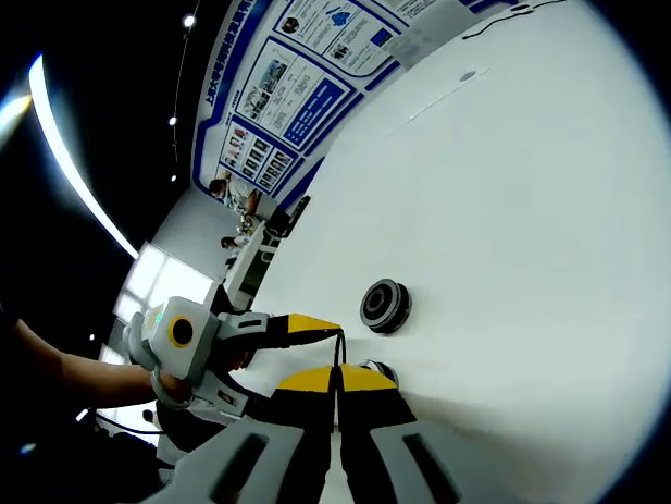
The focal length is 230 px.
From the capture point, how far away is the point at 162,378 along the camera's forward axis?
16.9cm

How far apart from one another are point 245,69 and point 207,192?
3.187m

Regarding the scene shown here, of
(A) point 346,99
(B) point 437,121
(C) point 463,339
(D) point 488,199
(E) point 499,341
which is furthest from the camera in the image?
(A) point 346,99

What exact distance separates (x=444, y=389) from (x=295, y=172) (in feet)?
11.011

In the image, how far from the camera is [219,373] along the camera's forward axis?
0.572 feet

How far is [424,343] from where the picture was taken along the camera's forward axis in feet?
0.466

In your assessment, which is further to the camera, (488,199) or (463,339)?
(488,199)

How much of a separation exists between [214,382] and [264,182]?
3772 mm

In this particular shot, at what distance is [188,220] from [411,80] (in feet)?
16.018

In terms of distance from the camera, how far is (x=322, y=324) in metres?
0.194

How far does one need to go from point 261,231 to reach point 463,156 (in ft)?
7.095

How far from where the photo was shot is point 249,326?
0.668ft

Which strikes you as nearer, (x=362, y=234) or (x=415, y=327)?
(x=415, y=327)

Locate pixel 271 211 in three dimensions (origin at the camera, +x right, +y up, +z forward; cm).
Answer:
(-77.9, 49.1, 269.5)

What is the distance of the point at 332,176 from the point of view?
641 mm

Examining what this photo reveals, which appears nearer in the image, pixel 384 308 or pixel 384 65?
pixel 384 308

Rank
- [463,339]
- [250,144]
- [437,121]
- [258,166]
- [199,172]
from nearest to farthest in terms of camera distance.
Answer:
[463,339] → [437,121] → [250,144] → [258,166] → [199,172]

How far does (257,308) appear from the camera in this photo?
57.0 cm

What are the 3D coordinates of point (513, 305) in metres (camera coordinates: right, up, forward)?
(0.103, -0.030, 0.101)

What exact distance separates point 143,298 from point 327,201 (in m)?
4.793

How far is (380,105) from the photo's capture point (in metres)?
0.722

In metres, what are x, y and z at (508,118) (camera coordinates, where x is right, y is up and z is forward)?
(0.185, 0.145, 0.162)

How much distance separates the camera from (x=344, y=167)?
59.1 cm
